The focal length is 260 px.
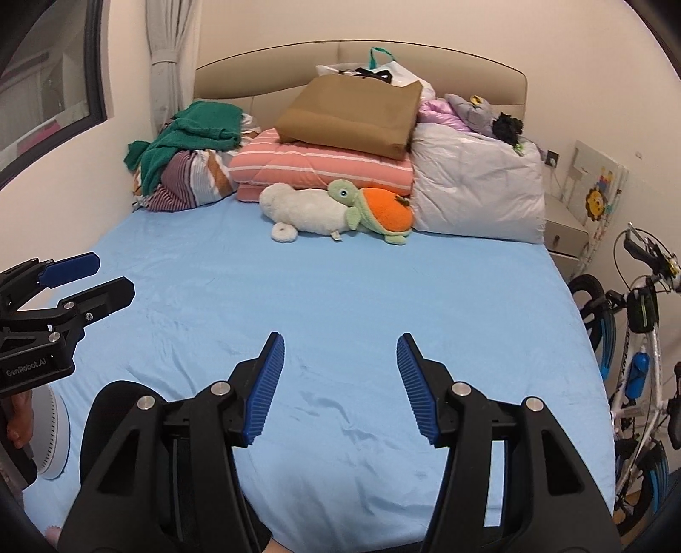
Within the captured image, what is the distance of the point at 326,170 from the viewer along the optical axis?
0.72 meters

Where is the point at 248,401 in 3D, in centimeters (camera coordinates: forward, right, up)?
(7.6, -3.0, -4.2)

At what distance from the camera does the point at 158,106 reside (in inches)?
33.46

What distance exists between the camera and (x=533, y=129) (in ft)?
2.97

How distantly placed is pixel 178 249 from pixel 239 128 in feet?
2.00

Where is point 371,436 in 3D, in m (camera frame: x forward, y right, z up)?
(0.332, 0.047, -0.241)

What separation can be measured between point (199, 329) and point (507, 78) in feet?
4.73

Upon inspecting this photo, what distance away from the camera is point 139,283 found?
1.864 feet

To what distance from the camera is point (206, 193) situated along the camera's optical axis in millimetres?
852

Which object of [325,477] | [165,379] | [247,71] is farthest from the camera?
[247,71]

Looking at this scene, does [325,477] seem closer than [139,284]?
Yes

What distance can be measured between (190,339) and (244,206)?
547 mm

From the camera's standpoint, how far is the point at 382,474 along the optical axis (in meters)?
0.29

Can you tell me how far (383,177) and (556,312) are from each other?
0.60m

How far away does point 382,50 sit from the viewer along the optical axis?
0.74 m

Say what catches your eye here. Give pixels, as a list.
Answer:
- bicycle [638,340]
- dark-clothed knee [104,415]
- white bin [57,434]

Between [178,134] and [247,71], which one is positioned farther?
[247,71]

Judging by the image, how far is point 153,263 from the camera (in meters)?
0.63
